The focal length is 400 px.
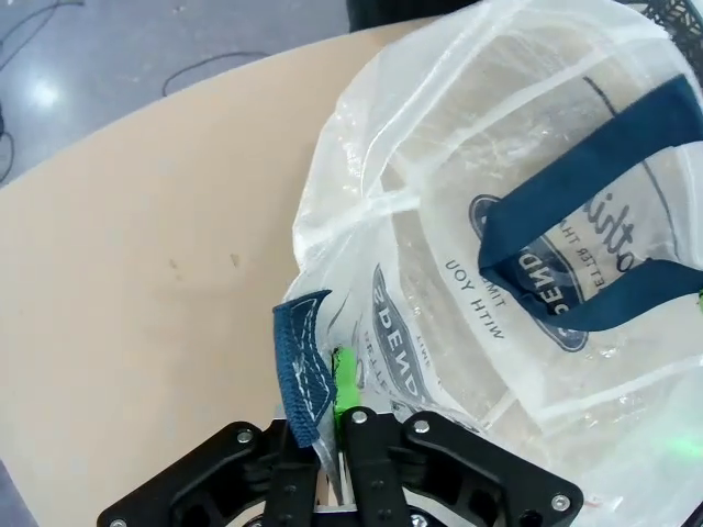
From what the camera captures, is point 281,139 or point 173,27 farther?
point 173,27

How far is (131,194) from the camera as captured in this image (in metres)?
0.344

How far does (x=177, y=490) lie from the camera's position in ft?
0.253

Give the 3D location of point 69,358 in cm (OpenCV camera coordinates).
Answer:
(-27.9, 8.9, 32.0)

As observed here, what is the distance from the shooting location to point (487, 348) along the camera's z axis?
0.293 m

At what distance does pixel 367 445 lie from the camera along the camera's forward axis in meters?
0.094

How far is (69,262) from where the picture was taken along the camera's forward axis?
1.078 feet

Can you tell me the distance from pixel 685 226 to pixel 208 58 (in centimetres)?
150.5

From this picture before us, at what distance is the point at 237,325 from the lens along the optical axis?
347mm

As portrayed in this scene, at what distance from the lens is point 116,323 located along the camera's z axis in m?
0.331

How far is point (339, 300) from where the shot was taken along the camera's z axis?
0.142 meters

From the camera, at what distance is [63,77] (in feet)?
3.848

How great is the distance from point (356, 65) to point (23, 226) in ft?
1.316

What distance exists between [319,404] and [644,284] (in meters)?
0.206

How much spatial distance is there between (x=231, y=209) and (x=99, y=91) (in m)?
1.338

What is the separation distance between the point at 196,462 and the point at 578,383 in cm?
29.1

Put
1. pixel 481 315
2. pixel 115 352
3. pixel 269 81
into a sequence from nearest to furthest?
pixel 481 315 < pixel 115 352 < pixel 269 81

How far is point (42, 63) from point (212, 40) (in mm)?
806

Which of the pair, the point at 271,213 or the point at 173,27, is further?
the point at 173,27

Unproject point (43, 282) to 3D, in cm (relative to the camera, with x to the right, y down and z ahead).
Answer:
(-31.5, 1.4, 32.2)

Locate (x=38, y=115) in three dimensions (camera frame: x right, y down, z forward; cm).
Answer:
(-124.5, -61.2, 115.1)

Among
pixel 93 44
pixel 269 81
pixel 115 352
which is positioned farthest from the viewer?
pixel 93 44
